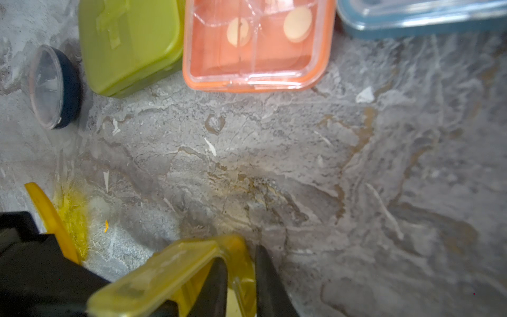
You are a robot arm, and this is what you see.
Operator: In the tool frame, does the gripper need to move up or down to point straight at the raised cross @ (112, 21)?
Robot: up
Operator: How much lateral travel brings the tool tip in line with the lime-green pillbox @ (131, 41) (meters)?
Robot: left 0.069
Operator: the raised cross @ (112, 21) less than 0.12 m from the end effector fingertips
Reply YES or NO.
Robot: NO
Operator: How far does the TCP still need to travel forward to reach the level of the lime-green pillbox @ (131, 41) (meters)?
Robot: 0.061
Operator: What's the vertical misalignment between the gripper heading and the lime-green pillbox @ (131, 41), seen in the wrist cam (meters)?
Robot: up 0.098
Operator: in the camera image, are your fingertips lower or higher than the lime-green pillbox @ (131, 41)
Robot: lower
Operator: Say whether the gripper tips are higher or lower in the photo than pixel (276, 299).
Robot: higher
